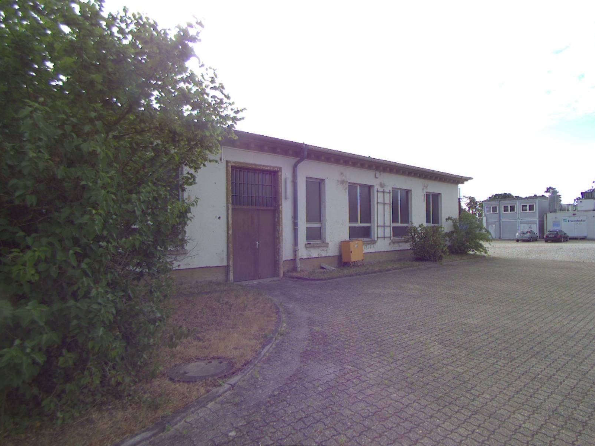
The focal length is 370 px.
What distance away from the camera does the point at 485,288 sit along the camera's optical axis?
9307 millimetres

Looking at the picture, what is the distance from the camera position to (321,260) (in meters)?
13.1

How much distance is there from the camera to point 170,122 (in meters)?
3.96

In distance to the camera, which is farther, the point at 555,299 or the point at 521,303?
the point at 555,299

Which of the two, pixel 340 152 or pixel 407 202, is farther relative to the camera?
pixel 407 202

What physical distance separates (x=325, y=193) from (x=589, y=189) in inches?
2053

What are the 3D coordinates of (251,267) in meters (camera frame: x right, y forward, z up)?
(-1.41, 11.17, -1.29)

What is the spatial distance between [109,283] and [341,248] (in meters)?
10.2

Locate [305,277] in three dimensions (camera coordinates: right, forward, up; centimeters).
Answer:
(25, 1099, -158)

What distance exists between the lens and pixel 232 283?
987 centimetres

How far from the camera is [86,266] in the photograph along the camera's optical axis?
307cm

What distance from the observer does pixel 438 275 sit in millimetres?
11516

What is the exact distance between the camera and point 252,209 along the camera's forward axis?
11252mm

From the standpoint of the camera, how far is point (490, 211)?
2208 inches

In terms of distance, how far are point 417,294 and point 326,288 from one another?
7.32ft

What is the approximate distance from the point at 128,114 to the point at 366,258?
40.0ft

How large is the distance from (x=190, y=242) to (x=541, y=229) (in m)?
55.5

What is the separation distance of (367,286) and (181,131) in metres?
7.01

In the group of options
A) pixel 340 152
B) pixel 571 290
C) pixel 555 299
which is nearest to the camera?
pixel 555 299

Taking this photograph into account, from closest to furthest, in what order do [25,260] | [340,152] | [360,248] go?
[25,260]
[340,152]
[360,248]

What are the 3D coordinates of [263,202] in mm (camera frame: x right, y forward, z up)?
(-1190, 12991, 709)

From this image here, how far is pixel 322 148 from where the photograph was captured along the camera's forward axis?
1232 centimetres

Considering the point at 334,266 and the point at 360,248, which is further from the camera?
the point at 360,248
